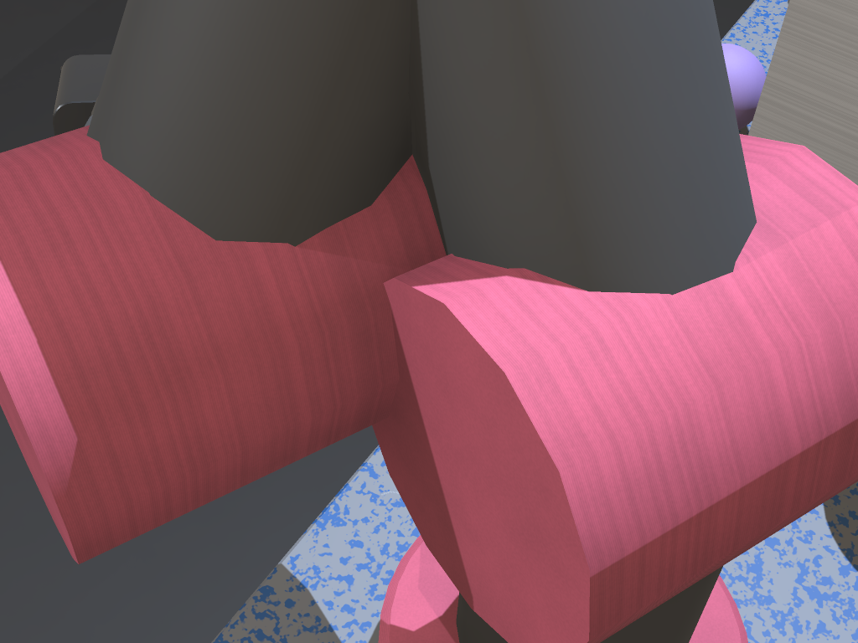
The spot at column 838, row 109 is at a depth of 572 mm.
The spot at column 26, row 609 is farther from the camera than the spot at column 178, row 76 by 987 mm.
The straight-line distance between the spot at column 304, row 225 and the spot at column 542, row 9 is 74 mm.
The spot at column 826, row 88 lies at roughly 570 mm from the camera.
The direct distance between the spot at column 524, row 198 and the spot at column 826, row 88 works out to 388 mm.
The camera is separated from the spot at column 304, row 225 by 256 mm.
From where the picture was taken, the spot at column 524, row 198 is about 244 mm away.
